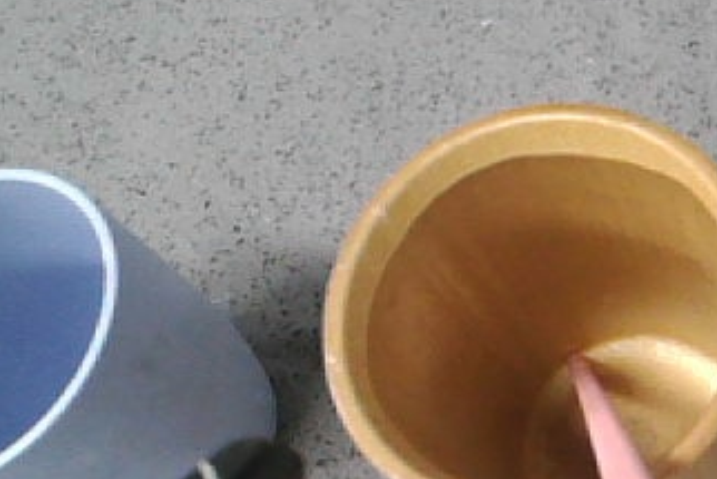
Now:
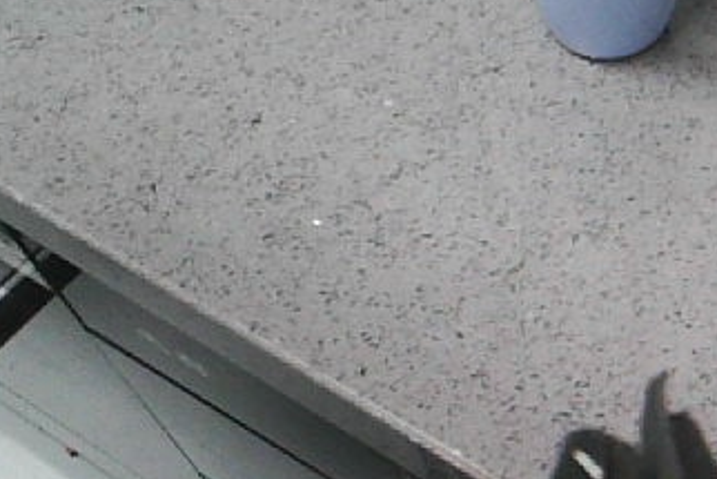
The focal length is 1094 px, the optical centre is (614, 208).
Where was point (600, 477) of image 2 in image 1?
on the gripper
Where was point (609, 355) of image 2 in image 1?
out of view
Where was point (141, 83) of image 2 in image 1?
out of view
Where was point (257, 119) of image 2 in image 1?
out of view
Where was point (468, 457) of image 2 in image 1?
out of view
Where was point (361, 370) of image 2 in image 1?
out of view
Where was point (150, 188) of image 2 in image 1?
out of view
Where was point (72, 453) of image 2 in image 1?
out of view
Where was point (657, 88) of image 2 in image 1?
out of view
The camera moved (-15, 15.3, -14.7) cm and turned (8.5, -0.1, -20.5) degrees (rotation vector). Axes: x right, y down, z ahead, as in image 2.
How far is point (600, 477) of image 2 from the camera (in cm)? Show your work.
Same point in image 1: it moves with the camera, so can't triangulate
Depth by eye ≈ 9.9 cm
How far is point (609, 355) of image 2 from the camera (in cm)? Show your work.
Same point in image 1: out of view, so can't triangulate
Depth by eye ≈ 38.2 cm
